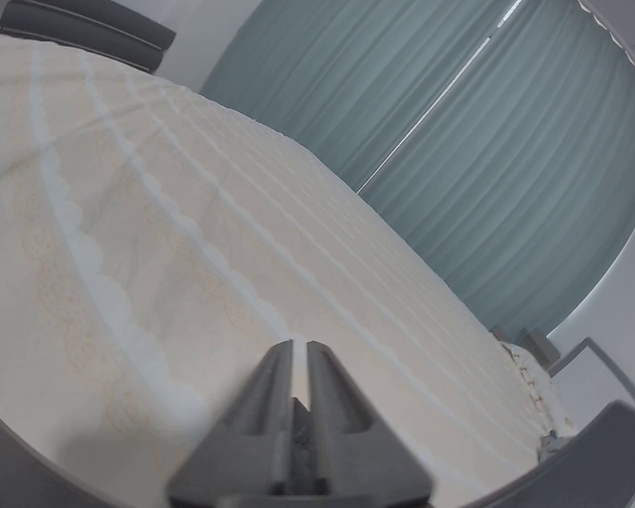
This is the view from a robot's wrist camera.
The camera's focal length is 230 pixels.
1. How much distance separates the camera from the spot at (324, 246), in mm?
approx. 298 millimetres
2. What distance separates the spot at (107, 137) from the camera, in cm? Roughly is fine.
approx. 13 centimetres
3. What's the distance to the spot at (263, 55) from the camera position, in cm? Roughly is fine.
approx. 132 centimetres
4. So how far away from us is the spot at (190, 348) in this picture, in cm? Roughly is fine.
approx. 10 centimetres
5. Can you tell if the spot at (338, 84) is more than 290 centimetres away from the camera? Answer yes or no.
no
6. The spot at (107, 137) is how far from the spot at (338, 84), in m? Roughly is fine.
approx. 1.54 metres
